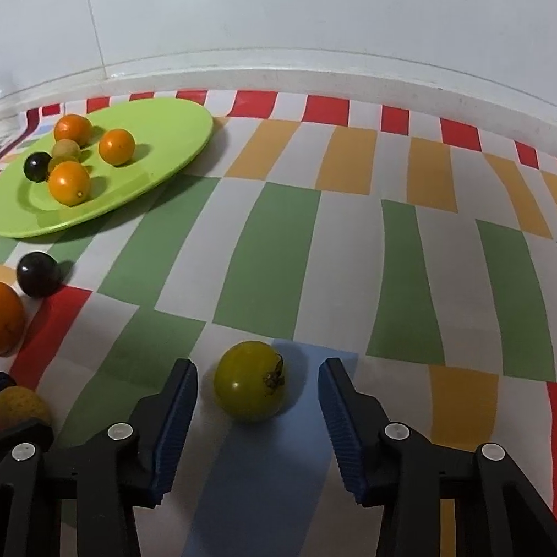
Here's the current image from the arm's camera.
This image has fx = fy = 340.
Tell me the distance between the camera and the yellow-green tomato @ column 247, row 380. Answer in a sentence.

The yellow-green tomato @ column 247, row 380 appears at a camera distance of 11.0 cm.

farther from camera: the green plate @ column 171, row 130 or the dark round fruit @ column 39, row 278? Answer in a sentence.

Checking the green plate @ column 171, row 130 against the dark round fruit @ column 39, row 278, the farther from the camera turns out to be the green plate.

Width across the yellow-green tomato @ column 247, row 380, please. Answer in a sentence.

Width-wise, the yellow-green tomato @ column 247, row 380 comes in at 2.5 cm.

